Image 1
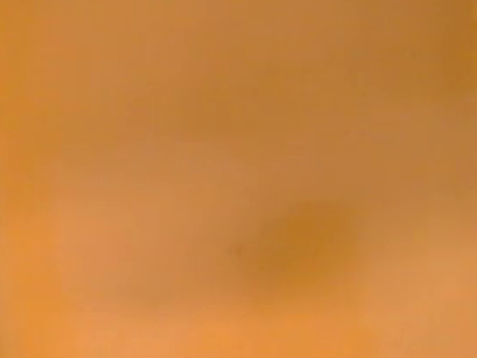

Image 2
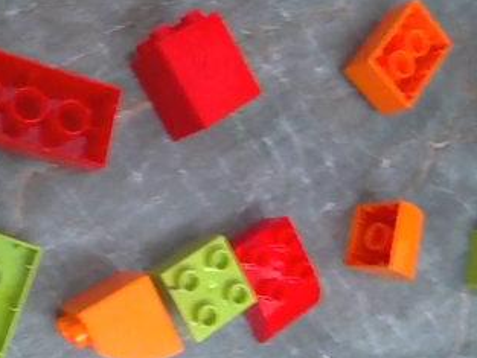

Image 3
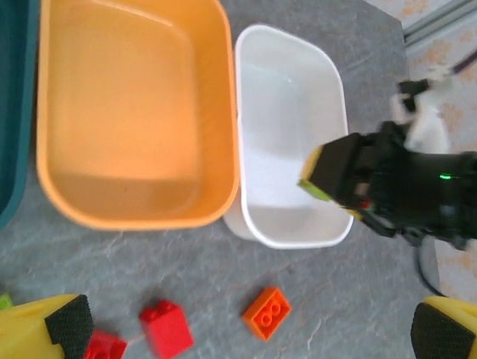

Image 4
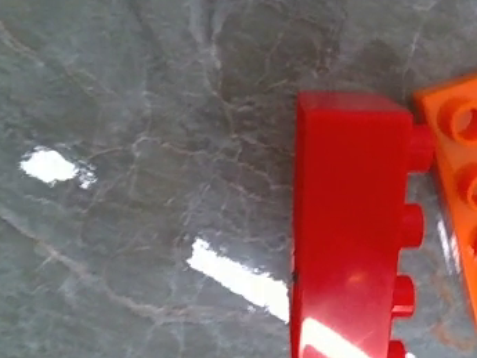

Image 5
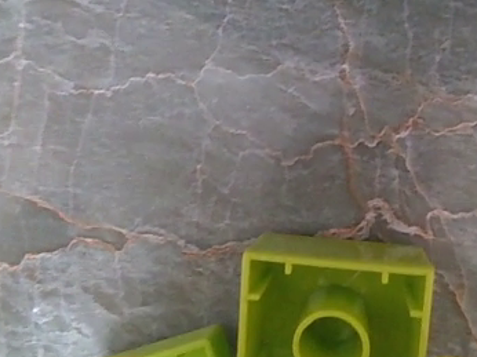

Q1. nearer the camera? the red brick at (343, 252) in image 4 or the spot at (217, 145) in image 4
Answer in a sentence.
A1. The red brick at (343, 252) in image 4 is closer to the camera.

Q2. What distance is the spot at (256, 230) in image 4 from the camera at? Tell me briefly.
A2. Around 134mm.

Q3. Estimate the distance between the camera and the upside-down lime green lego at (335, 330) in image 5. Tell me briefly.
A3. Around 99mm.

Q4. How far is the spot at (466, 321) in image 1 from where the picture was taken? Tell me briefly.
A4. Roughly 154mm from the viewpoint.

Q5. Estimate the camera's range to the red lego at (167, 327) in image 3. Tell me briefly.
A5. It's roughly 287mm from the lens.

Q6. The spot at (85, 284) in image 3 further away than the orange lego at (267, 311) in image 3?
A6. no

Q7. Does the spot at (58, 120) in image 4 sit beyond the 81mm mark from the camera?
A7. yes

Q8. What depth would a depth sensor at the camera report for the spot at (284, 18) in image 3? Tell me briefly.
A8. 492mm, roughly.

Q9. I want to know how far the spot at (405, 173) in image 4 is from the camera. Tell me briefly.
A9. Maybe 96mm.

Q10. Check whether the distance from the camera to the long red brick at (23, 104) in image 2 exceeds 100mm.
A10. yes

